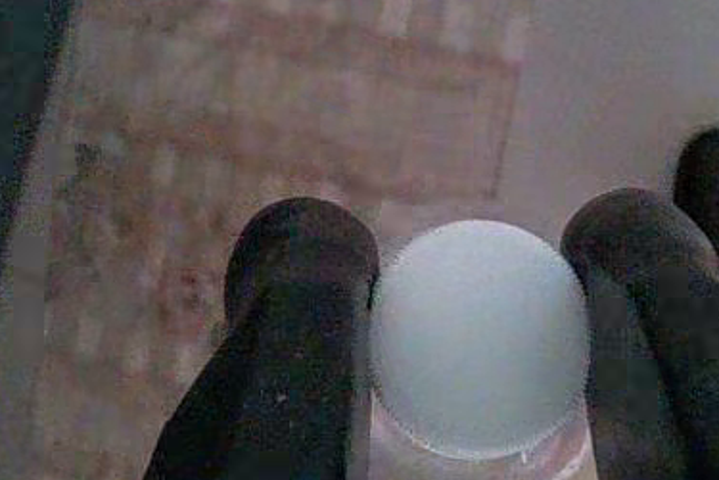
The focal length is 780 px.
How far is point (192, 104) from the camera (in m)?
0.685
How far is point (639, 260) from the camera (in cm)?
8.2
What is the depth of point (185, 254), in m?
0.702
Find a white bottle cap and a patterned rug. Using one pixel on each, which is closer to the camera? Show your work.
White bottle cap: at (480, 338), depth: about 9.0 cm
Patterned rug: at (300, 112), depth: about 66.9 cm
Compare the depths: 9.0 < 66.9
Answer: white bottle cap
